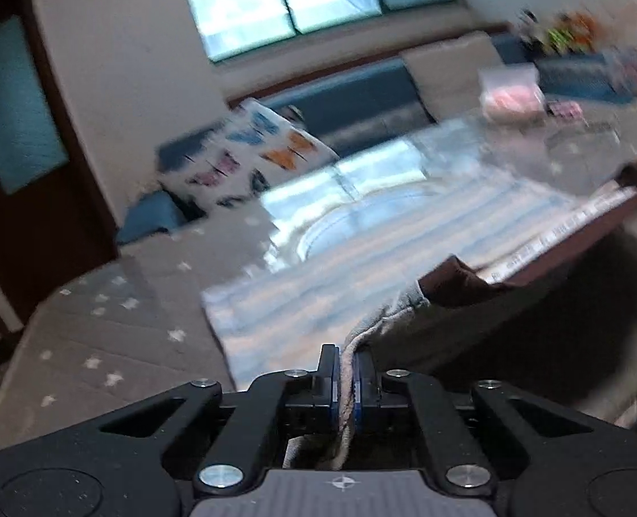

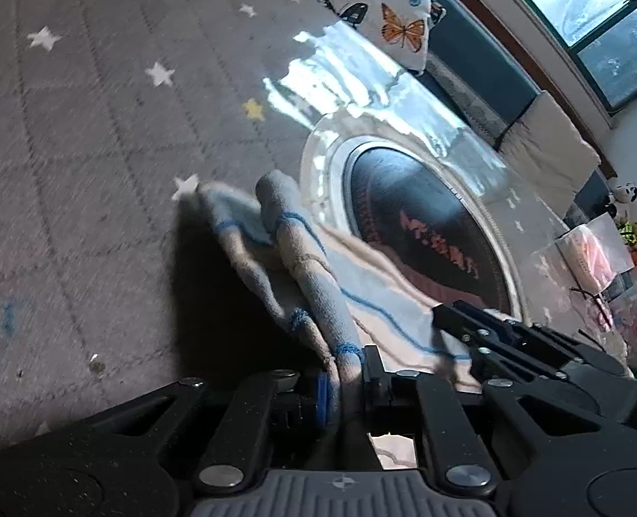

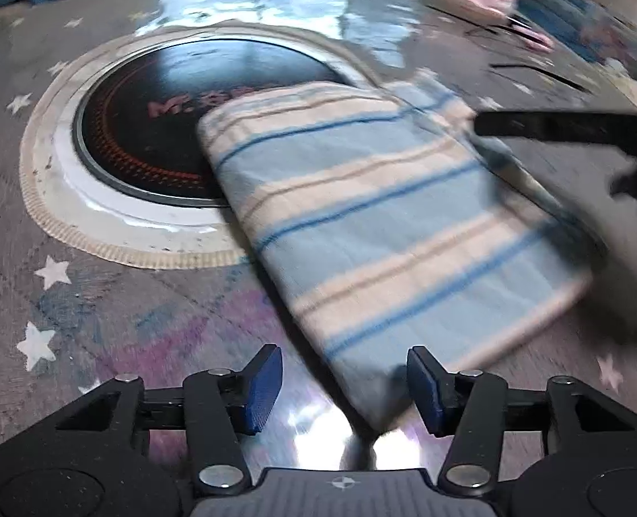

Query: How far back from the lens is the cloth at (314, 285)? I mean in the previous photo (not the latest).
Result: 16.2 centimetres
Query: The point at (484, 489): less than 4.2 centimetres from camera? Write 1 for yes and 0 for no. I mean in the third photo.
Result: 0
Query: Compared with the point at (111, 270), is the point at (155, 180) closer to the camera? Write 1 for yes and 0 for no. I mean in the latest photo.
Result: 0
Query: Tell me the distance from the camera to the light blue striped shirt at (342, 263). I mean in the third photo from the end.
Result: 47.1 centimetres
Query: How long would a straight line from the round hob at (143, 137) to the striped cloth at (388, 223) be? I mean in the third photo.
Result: 18.4 centimetres
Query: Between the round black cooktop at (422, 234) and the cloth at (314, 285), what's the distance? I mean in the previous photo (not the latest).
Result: 23.4 centimetres
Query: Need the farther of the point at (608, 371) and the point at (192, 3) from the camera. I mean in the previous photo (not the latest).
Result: the point at (192, 3)
